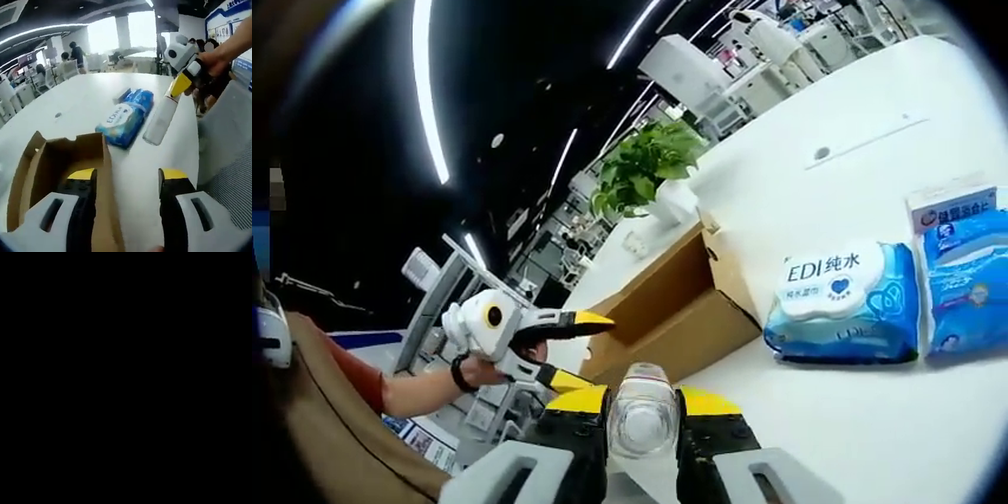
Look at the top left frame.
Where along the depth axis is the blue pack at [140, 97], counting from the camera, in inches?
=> It's roughly 15.8 inches from the lens.
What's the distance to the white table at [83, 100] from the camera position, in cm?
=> I'd estimate 56.5 centimeters.
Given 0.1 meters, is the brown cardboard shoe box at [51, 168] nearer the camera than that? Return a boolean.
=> False
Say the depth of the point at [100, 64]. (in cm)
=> It's roughly 332.0 centimeters from the lens.
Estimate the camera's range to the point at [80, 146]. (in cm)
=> Looks like 24.4 centimeters.
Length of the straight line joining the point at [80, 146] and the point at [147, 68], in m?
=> Straight line: 2.402 meters.
